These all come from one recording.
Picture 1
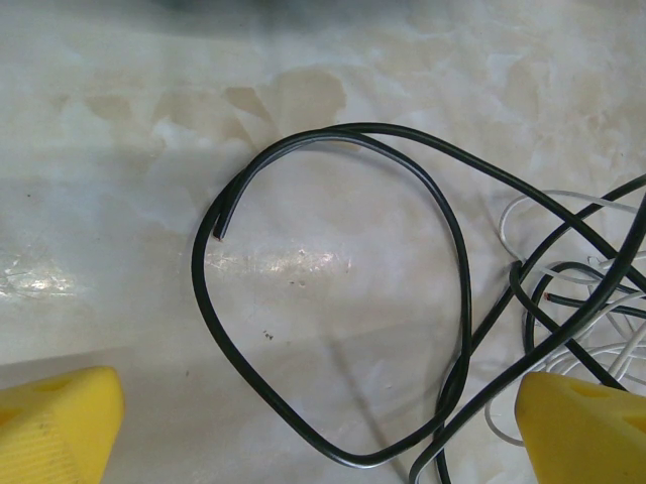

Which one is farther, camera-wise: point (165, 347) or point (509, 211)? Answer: The more distant is point (509, 211).
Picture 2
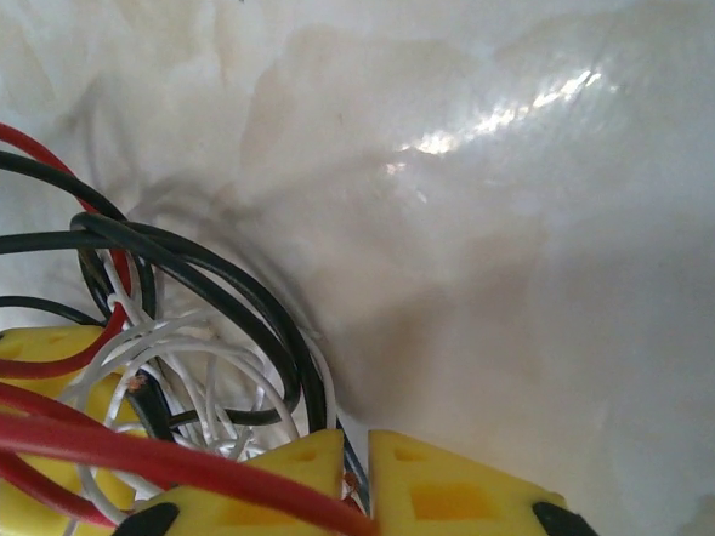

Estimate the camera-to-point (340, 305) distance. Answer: About 0.085 m from the camera.
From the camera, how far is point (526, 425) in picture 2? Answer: I'd say 0.074 m.
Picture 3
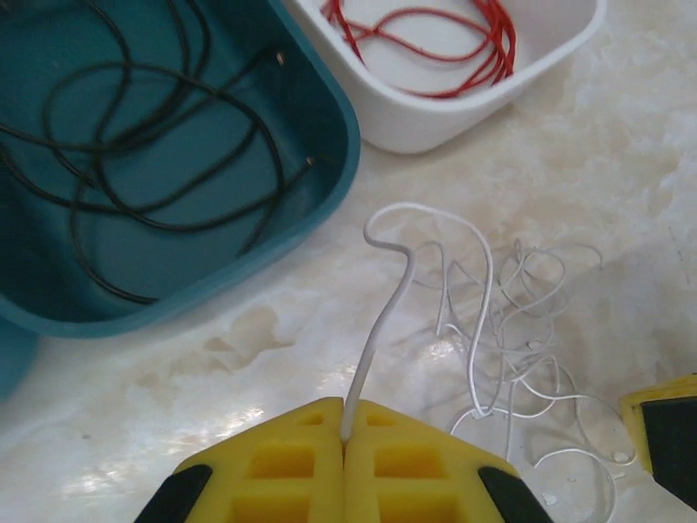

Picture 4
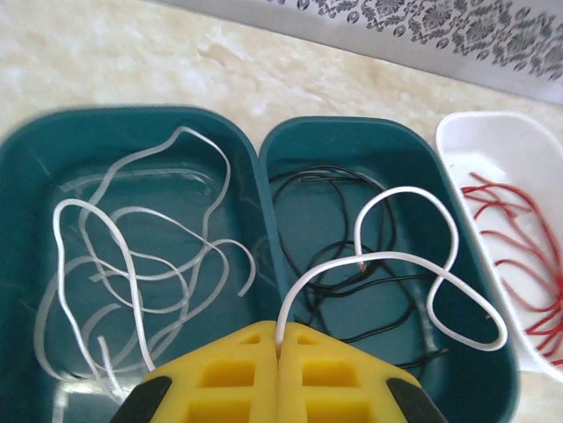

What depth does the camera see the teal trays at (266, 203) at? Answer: I'd say 0.235 m.
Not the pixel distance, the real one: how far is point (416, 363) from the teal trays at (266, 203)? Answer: 0.184 m or so.
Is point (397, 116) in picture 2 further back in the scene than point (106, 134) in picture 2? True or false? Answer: False
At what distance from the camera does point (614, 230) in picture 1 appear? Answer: Approximately 0.193 m.
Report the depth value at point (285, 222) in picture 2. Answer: 0.084 m, roughly.
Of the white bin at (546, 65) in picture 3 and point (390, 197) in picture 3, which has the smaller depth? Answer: Should be the white bin at (546, 65) in picture 3.
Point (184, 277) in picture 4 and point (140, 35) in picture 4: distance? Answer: About 0.255 m, straight-line.
